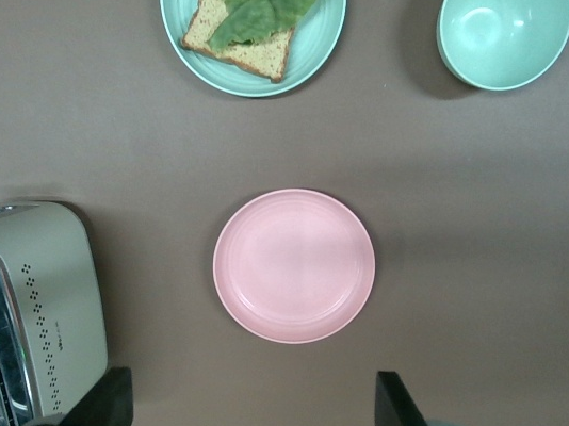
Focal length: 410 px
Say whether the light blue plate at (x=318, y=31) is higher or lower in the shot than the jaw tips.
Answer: The light blue plate at (x=318, y=31) is higher in the shot.
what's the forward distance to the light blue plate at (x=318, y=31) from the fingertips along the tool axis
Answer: The gripper's remaining advance to be level with the light blue plate at (x=318, y=31) is 31.2 centimeters.
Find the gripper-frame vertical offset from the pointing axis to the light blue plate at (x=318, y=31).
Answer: For the arm to point straight at the light blue plate at (x=318, y=31), its up/down shift in the end effector's frame is 26.3 centimeters up.
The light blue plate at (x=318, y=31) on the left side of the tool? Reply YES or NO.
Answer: NO
